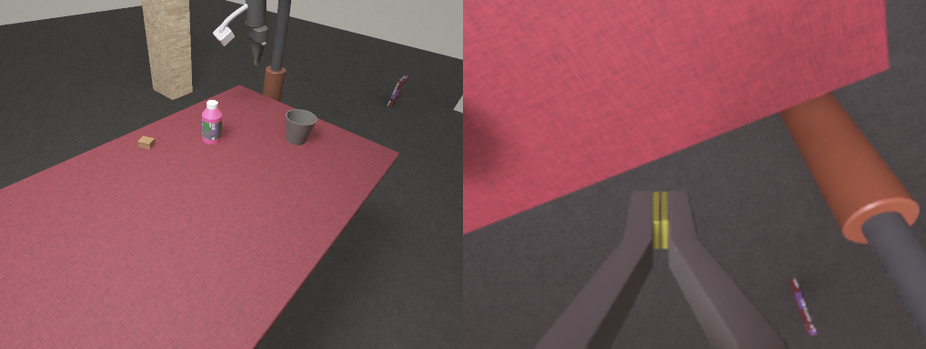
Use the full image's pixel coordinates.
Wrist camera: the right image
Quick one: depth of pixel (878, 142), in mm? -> It's roughly 1453 millimeters from the lens.
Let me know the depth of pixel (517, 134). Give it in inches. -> Around 12.0 inches.
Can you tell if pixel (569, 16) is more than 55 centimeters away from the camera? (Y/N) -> N.
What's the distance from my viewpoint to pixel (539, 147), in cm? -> The depth is 32.1 centimeters.
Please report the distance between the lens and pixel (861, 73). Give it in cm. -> It's about 30.9 centimeters away.
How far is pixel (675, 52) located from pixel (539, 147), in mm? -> About 158 millimeters.
